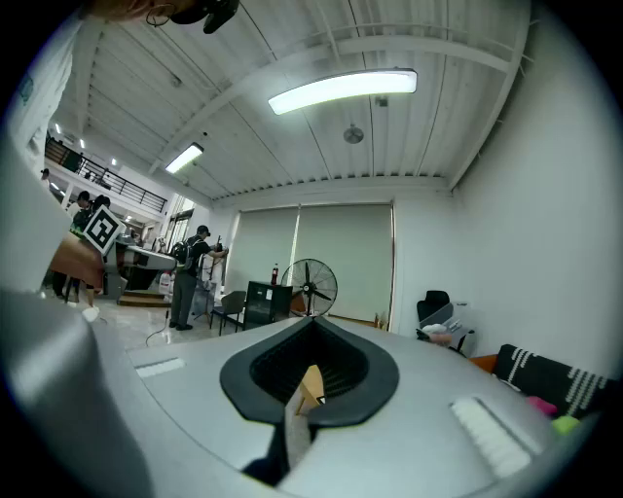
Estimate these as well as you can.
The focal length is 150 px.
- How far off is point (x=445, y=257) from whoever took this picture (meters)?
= 1.648
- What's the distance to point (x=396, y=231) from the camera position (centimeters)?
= 200.8
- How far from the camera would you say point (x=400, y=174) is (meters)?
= 2.033
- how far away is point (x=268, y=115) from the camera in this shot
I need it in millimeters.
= 1359
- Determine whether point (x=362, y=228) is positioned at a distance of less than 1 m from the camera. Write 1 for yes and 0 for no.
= 0
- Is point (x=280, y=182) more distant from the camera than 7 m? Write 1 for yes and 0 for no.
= 0
